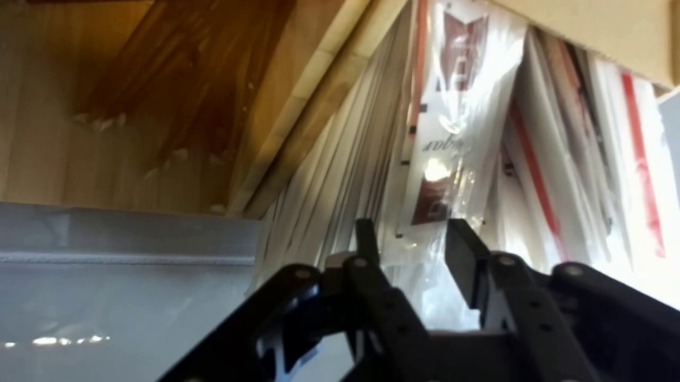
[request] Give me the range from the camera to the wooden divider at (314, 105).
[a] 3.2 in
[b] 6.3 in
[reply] b
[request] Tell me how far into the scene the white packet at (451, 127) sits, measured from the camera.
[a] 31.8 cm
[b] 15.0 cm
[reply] b
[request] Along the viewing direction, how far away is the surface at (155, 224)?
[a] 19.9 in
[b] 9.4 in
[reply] b
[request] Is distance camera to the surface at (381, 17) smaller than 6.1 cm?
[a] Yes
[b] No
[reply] b
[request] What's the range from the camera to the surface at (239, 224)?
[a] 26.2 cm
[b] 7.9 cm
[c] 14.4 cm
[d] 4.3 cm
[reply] a
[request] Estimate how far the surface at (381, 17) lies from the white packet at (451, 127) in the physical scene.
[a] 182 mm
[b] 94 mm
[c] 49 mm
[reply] c
